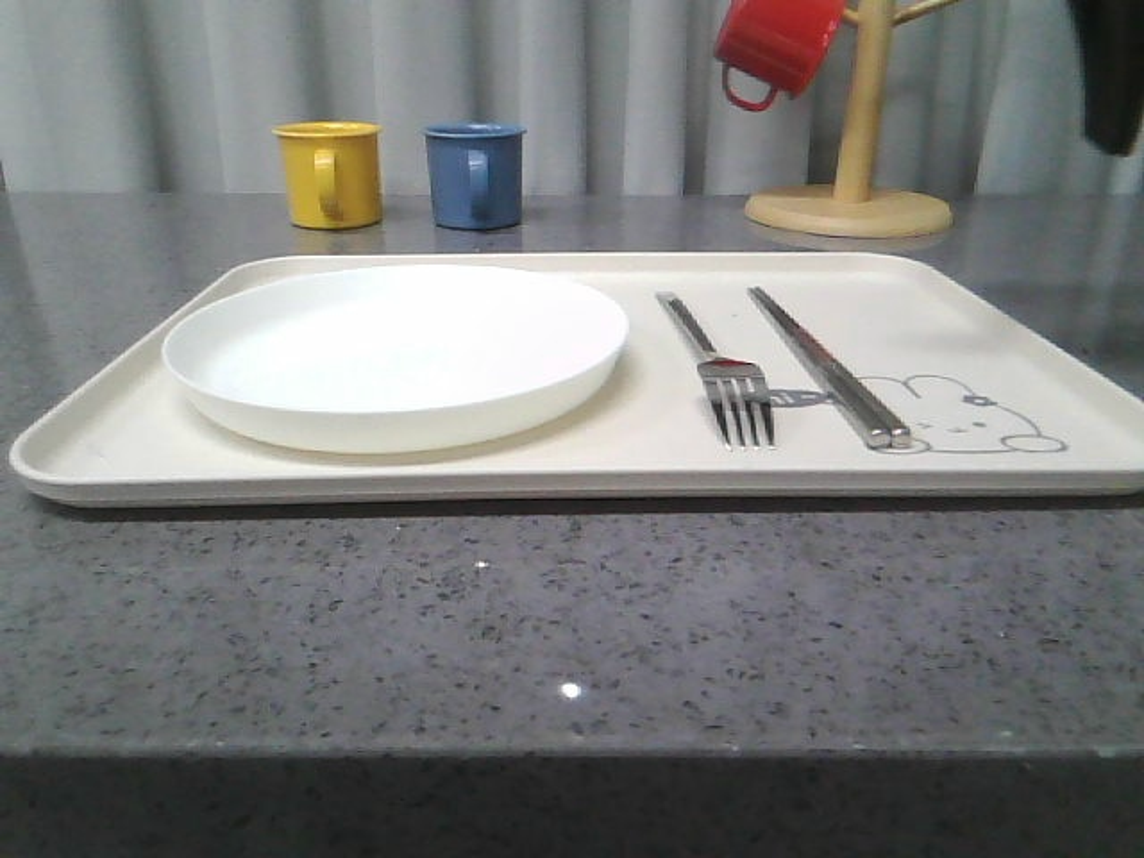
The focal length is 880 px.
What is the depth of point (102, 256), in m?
0.791
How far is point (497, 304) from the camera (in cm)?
43.9
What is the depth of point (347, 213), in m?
0.629
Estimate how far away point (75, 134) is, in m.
0.754
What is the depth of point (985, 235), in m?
0.781
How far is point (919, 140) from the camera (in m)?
0.778
